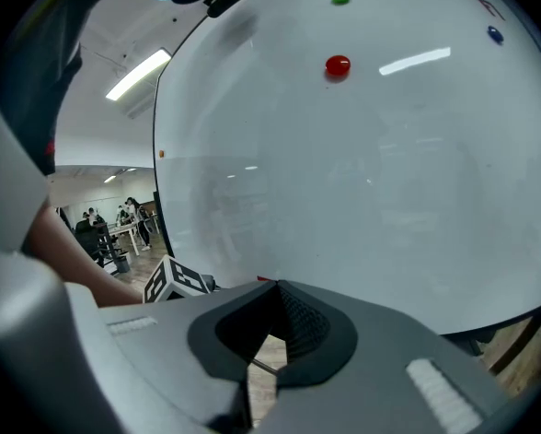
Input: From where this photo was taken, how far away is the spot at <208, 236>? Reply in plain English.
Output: About 34.8 centimetres.
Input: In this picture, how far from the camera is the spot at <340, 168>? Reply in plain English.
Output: Roughly 14.9 centimetres from the viewpoint.
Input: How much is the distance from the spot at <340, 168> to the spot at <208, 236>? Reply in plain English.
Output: Best guess: 33.4 centimetres.
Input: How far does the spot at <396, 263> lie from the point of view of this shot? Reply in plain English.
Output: Roughly 13.5 centimetres from the viewpoint.
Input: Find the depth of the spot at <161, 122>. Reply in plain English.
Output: Its depth is about 40.3 centimetres.
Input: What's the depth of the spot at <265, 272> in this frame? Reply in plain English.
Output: Roughly 26.2 centimetres.
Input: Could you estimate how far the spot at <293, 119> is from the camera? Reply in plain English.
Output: 16.3 centimetres.
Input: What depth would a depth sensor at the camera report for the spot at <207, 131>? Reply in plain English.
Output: Somewhere near 26.2 centimetres.
